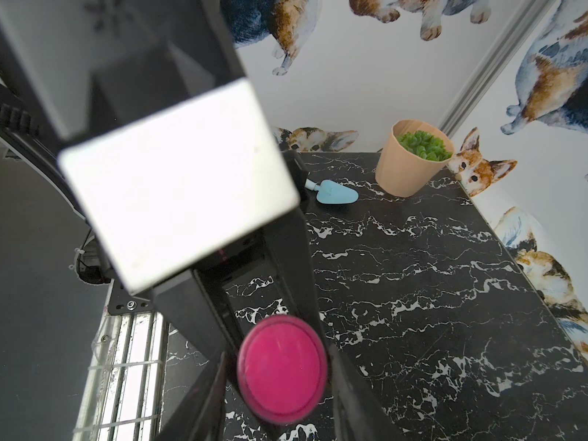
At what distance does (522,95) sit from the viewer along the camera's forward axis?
21.94 inches

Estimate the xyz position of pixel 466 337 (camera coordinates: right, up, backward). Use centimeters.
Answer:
(29.7, -18.9, -44.2)

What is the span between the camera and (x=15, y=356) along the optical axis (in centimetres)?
30.8

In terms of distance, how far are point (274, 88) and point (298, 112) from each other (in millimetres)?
83

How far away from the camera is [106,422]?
0.284m

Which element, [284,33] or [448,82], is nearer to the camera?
[284,33]

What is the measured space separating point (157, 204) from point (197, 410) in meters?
0.051

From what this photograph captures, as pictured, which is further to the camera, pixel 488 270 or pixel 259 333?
pixel 488 270

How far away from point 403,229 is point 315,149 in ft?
1.024

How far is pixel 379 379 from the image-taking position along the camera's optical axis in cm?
38.0

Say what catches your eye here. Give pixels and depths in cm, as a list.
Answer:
- pot (402, 168): 53.3 cm
- scoop (338, 193): 55.8 cm
- lid (281, 364): 8.2 cm

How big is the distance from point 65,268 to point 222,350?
448 mm

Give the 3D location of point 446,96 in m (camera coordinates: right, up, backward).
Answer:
(0.381, 0.291, -0.646)

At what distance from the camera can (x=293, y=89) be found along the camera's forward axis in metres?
0.563

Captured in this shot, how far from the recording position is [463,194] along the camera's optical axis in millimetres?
647

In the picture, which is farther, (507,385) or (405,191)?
(405,191)

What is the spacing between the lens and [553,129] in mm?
519

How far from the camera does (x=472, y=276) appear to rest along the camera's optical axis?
51.7 centimetres
